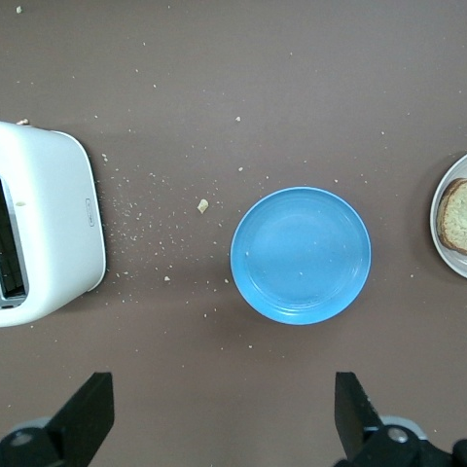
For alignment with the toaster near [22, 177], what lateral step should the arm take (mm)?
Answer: left: 222 mm
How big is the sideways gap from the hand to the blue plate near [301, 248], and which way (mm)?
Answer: right: 84 mm
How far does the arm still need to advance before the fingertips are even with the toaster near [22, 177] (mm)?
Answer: 227 mm
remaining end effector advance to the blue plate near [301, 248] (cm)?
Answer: 38.4 cm
